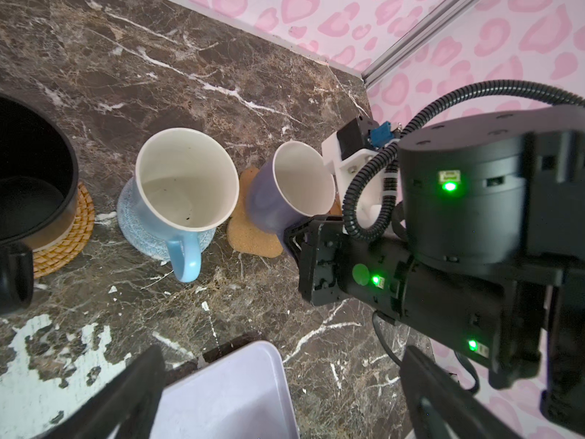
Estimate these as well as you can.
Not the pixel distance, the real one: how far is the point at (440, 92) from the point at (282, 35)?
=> Roughly 372 mm.
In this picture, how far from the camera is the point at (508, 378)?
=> Roughly 119 mm.
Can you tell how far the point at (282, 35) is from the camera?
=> Roughly 496 mm.
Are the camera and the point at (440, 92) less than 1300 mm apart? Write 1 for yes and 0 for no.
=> 1
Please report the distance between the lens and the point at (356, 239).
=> Roughly 183 mm.
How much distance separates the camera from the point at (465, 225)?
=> Roughly 111 mm.
